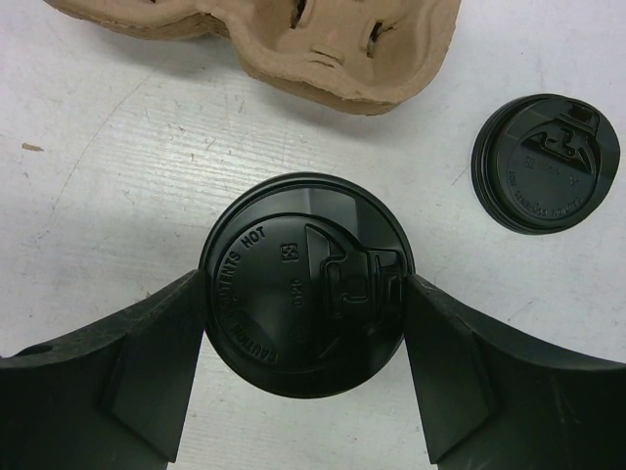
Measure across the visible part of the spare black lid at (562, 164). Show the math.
Real size ≈ 8.8 cm
Opposite edges: (471, 164), (618, 164)
Size in the image = 618 − 471 = 147 px
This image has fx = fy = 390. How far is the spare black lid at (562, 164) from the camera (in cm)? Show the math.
Distance = focal length × real size ÷ size in the image = 390 × 8.8 ÷ 147 = 23.3 cm
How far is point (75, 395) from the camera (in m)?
0.064
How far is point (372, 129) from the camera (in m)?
0.242
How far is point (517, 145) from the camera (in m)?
0.233
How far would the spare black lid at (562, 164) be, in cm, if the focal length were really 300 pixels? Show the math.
Distance = focal length × real size ÷ size in the image = 300 × 8.8 ÷ 147 = 18.0 cm
